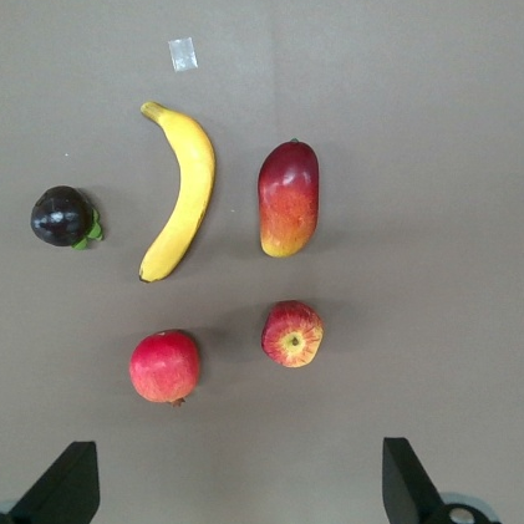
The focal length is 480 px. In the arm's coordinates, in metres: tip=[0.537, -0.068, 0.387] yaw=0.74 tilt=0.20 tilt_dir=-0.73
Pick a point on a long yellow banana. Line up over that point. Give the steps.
Long yellow banana: pixel (188, 138)
Going straight down, the gripper lands at: (257, 225)
Gap right in the image ≈ -0.066 m
Gap up in the image ≈ 0.097 m
Image right, in the arm's axes = (cos(yaw), sin(yaw)) = (cos(0.74), sin(0.74)) = (0.738, 0.674)
Image up, in the arm's axes = (-sin(yaw), cos(yaw)) = (-0.674, 0.738)
Move = gap right · image right + gap up · image up = -0.066 · (0.738, 0.674) + 0.097 · (-0.674, 0.738) = (-0.114, 0.027) m
Target = tip + move = (0.537, -0.068) + (-0.114, 0.027) = (0.423, -0.041) m
Distance to move = √((-0.114)² + 0.027²) = 0.117 m
Lined up to begin with (within 0.02 m)? 0.117 ≥ 0.02, so no
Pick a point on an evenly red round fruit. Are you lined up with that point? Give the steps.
Evenly red round fruit: pixel (163, 367)
Going straight down, the gripper lands at: (257, 225)
Gap right in the image ≈ -0.103 m
Gap up in the image ≈ -0.139 m
Image right, in the arm's axes = (cos(yaw), sin(yaw)) = (cos(0.74), sin(0.74)) = (0.738, 0.674)
Image up, in the arm's axes = (-sin(yaw), cos(yaw)) = (-0.674, 0.738)
Move = gap right · image right + gap up · image up = -0.103 · (0.738, 0.674) + (-0.139) · (-0.674, 0.738) = (0.018, -0.172) m
Target = tip + move = (0.537, -0.068) + (0.018, -0.172) = (0.555, -0.240) m
Distance to move = √(0.018² + (-0.172)²) = 0.173 m
Lined up (within 0.02 m)? 0.173 ≥ 0.02, so no
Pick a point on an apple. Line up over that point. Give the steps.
Apple: pixel (293, 325)
Going straight down, the gripper lands at: (257, 225)
Gap right in the image ≈ 0.037 m
Gap up in the image ≈ -0.097 m
Image right, in the arm's axes = (cos(yaw), sin(yaw)) = (cos(0.74), sin(0.74)) = (0.738, 0.674)
Image up, in the arm's axes = (-sin(yaw), cos(yaw)) = (-0.674, 0.738)
Move = gap right · image right + gap up · image up = 0.037 · (0.738, 0.674) + (-0.097) · (-0.674, 0.738) = (0.093, -0.047) m
Target = tip + move = (0.537, -0.068) + (0.093, -0.047) = (0.630, -0.115) m
Distance to move = √(0.093² + (-0.047)²) = 0.104 m
Lined up to begin with (within 0.02 m)? 0.104 ≥ 0.02, so no
